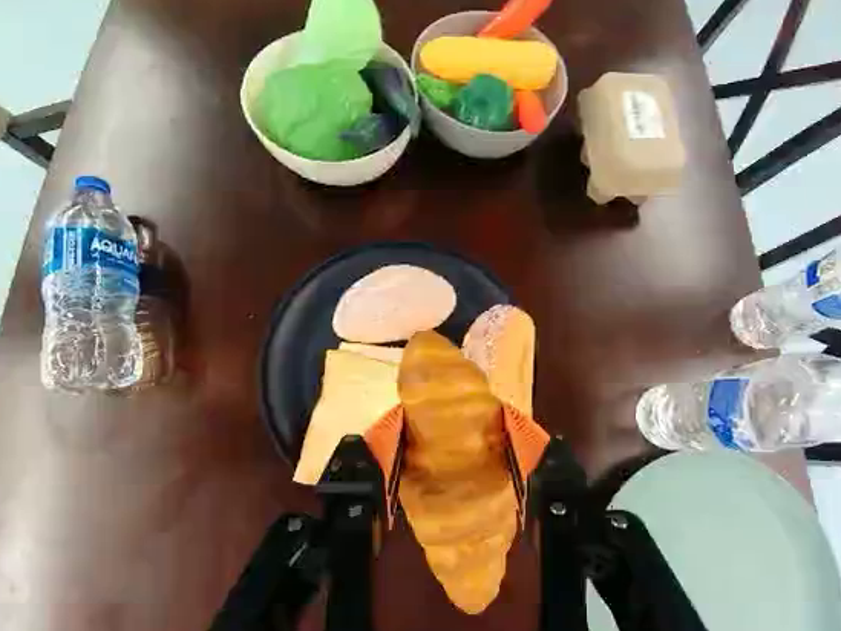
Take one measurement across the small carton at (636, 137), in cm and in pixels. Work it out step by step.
Physical size ≈ 10.0 cm
Endpoints: (583, 141), (681, 134)
Size in pixels = √((681 - 583)² + (141 - 134)²) = 98 px
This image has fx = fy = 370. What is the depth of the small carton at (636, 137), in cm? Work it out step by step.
Distance = focal length × physical size / size in pixels = 370 × 10.0 / 98 = 37.8 cm
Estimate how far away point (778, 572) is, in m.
0.34
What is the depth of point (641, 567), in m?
0.10
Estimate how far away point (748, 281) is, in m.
0.43
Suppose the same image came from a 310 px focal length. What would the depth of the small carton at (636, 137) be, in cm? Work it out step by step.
Distance = focal length × physical size / size in pixels = 310 × 10.0 / 98 = 31.6 cm
